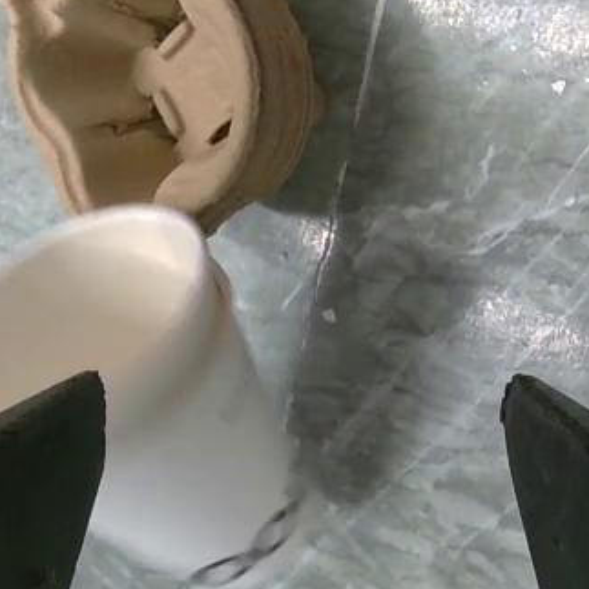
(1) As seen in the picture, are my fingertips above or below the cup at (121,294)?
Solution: below
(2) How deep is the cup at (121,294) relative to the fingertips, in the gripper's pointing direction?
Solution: 0.060 m
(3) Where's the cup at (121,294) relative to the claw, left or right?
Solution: left
